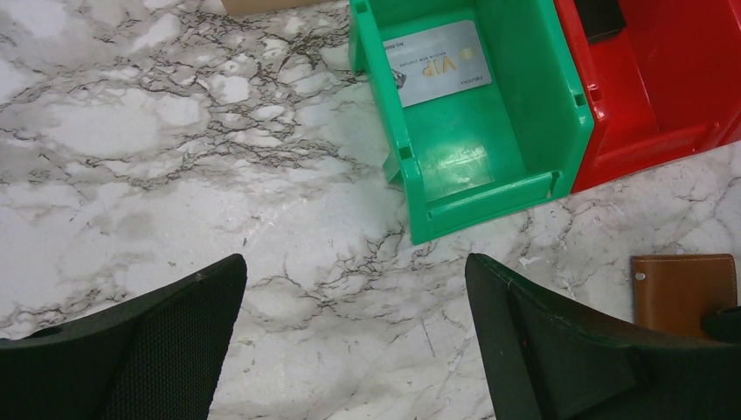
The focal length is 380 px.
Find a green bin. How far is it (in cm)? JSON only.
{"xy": [487, 142], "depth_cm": 30.0}
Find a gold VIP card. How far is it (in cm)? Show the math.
Position in the image: (436, 56)
Opposite edges: (429, 30), (447, 95)
Size in pixels = √((447 − 429)² + (95 − 30)²) = 67 px
Real size ≈ 5.4 cm
Depth = focal length × real size ÷ size in pixels = 380 × 5.4 ÷ 67 = 30.6 cm
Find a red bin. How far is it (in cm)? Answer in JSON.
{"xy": [660, 73], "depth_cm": 29.6}
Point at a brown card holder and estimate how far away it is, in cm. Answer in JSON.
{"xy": [682, 283], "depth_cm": 28.6}
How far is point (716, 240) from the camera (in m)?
0.311
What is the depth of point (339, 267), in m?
0.288
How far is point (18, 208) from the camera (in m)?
0.274
